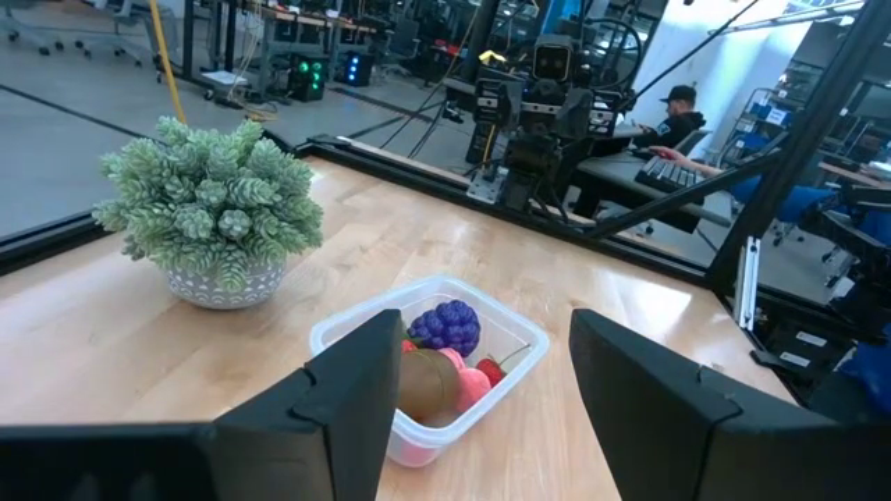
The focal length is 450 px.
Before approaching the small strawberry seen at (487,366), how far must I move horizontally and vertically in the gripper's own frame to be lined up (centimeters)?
Right by 2 centimeters, down by 16 centimeters.

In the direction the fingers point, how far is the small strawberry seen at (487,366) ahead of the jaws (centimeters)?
About 22 centimeters.

